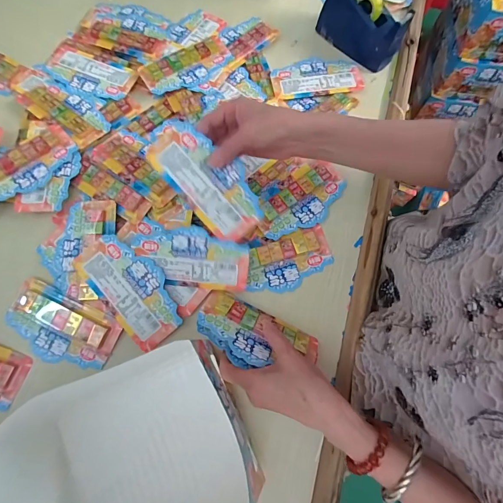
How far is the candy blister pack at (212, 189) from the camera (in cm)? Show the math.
Edge pixels: (157, 128), (252, 236)
Actual size ~ 16.9 cm
Apparent size = sqrt((252 - 157)**2 + (236 - 128)**2) = 144 px
Focal length ~ 320 px
Depth = focal length * actual size / apparent size = 320 * 16.9 / 144 = 37.6 cm
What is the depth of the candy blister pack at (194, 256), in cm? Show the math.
Edge pixels: (123, 239), (249, 267)
Actual size ~ 16.1 cm
Apparent size = sqrt((249 - 123)**2 + (267 - 239)**2) = 129 px
Depth = focal length * actual size / apparent size = 320 * 16.1 / 129 = 39.9 cm
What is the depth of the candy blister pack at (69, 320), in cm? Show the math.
Edge pixels: (11, 306), (110, 357)
Actual size ~ 13.9 cm
Apparent size = sqrt((110 - 11)**2 + (357 - 306)**2) = 111 px
Depth = focal length * actual size / apparent size = 320 * 13.9 / 111 = 40.1 cm
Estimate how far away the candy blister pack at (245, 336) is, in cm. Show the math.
Edge pixels: (202, 303), (314, 362)
Actual size ~ 14.9 cm
Apparent size = sqrt((314 - 202)**2 + (362 - 303)**2) = 127 px
Depth = focal length * actual size / apparent size = 320 * 14.9 / 127 = 37.5 cm
